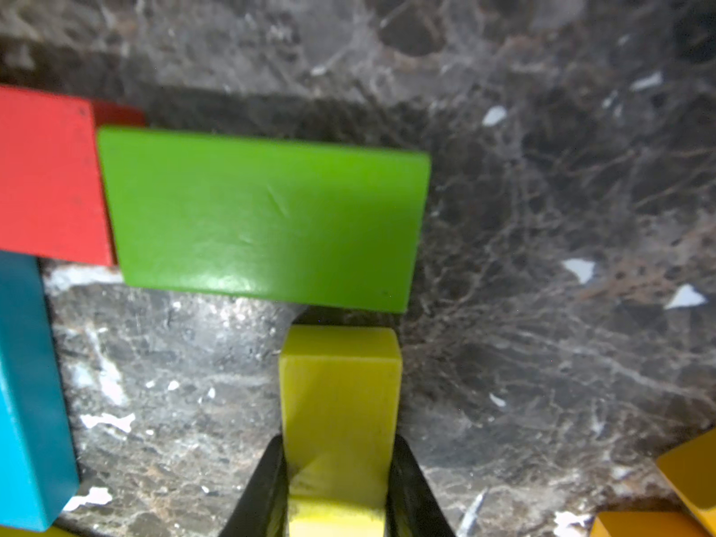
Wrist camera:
### What depth would a depth sensor at the camera report for the lime-yellow block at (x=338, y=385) in mm?
roughly 72 millimeters

### The lime-yellow block: lateral and vertical shift needed to align the TCP in mm?
1 millimeter to the right, 33 millimeters up

